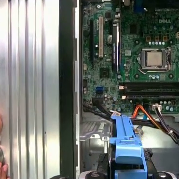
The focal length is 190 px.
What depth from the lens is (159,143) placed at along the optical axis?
1.394 feet

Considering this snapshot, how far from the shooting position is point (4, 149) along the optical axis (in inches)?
18.94

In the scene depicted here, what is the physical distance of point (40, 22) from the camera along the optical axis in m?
0.456

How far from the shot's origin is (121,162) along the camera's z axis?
12.5cm

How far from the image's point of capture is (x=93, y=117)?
434 millimetres

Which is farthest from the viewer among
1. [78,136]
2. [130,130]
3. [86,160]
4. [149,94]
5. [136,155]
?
[86,160]

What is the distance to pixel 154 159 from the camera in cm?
42.7

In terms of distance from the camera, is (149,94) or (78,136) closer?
(78,136)

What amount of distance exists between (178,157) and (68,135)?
29.0cm

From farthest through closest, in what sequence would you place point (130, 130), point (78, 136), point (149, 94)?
point (149, 94) → point (78, 136) → point (130, 130)

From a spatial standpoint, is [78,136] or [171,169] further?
[171,169]

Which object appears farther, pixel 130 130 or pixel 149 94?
pixel 149 94

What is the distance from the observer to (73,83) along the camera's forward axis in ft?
0.895

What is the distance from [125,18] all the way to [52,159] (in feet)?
1.194

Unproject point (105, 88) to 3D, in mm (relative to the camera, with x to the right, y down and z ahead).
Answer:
(36, -3, 419)

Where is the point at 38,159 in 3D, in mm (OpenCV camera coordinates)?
(-119, 165, 469)

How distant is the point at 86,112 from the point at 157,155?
19.2cm

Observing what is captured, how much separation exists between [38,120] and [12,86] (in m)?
0.103

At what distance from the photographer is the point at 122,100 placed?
0.414 metres

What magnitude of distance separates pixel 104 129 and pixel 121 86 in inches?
4.11

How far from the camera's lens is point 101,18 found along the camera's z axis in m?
0.407

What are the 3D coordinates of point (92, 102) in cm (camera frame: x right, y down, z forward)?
(0.7, 2.7, 41.4)

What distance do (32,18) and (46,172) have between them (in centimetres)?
36.1
